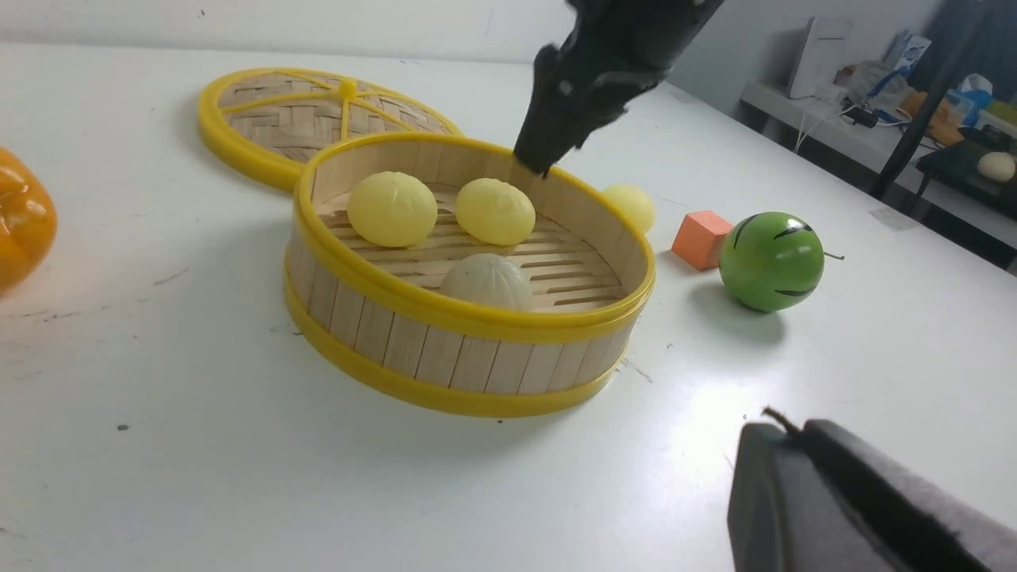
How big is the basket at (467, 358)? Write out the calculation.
Actual span ≈ 19.5 cm
Opposite edges: (293, 232), (634, 322)
Apparent span = √((634 - 293)² + (322 - 232)²) = 353 px
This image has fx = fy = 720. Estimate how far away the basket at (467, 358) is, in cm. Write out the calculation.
Depth = focal length · actual span / apparent span = 720 · 19.5 / 353 = 39.8 cm
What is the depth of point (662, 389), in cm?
45.1
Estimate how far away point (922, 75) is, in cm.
164.3
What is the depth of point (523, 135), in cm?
42.0
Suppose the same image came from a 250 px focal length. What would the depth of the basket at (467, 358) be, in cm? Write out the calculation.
Depth = focal length · actual span / apparent span = 250 · 19.5 / 353 = 13.8 cm
